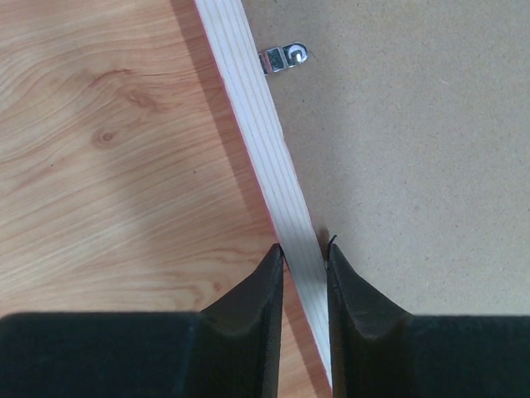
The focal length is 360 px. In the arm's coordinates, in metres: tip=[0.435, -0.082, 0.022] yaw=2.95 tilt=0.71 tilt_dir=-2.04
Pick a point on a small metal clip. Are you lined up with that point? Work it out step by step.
Small metal clip: at (279, 58)
Where the gripper would land if lowered straight down: (307, 249)
Gap right in the image: about -0.012 m
Gap up in the image: about 0.073 m
Image right, in the arm's axes = (cos(yaw), sin(yaw)) = (cos(2.95), sin(2.95)) = (-0.982, 0.190)
Image up, in the arm's axes = (-sin(yaw), cos(yaw)) = (-0.190, -0.982)
Move = gap right * image right + gap up * image up = -0.012 * (-0.982, 0.190) + 0.073 * (-0.190, -0.982) = (-0.002, -0.074) m
New position = tip + move = (0.435, -0.082) + (-0.002, -0.074) = (0.433, -0.156) m
Length of the move = sqrt((-0.002)^2 + (-0.074)^2) = 0.074 m
Lined up (within 0.02 m)? 0.074 >= 0.02, so no
